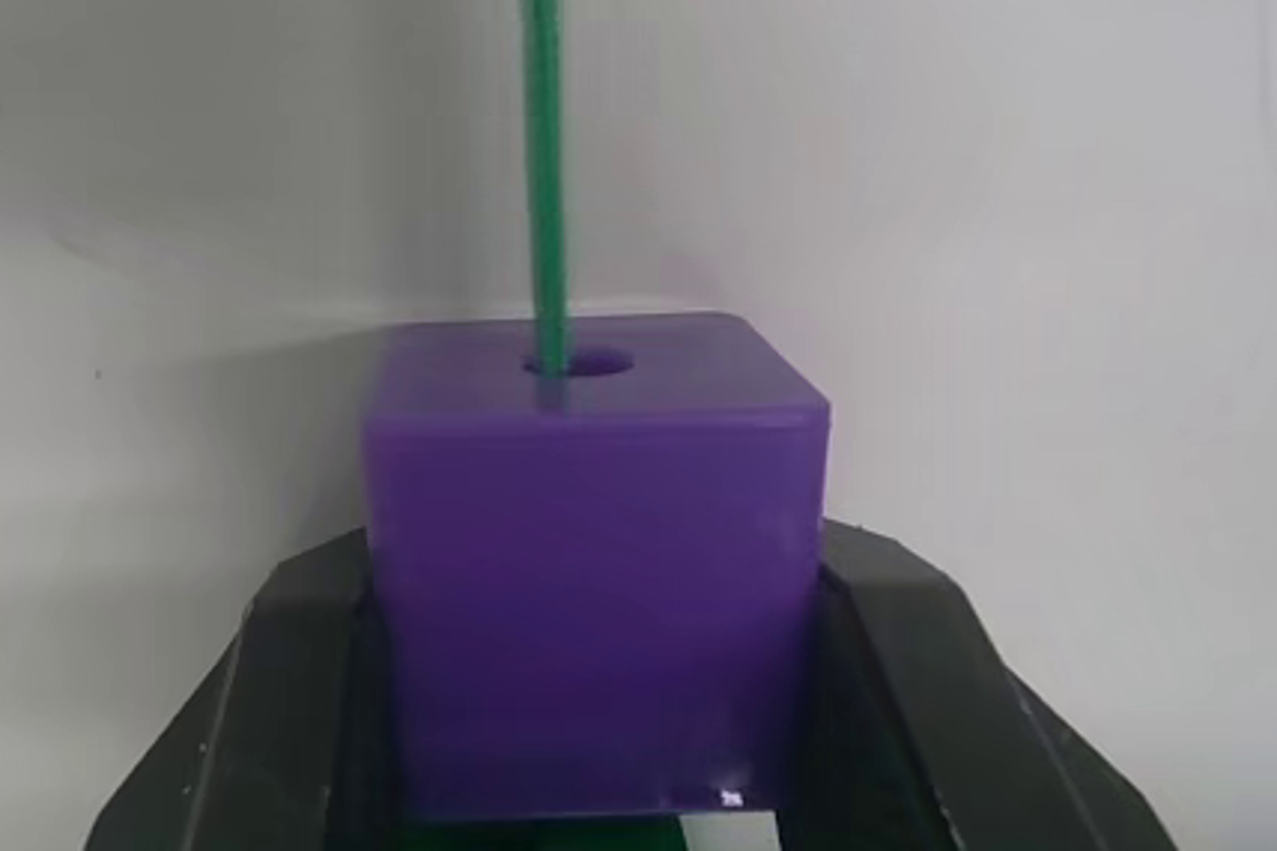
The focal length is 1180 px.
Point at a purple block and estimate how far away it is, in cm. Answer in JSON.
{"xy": [598, 541], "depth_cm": 7.5}
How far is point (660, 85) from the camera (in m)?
0.09
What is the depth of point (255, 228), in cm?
9.8
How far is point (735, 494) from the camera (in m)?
0.07
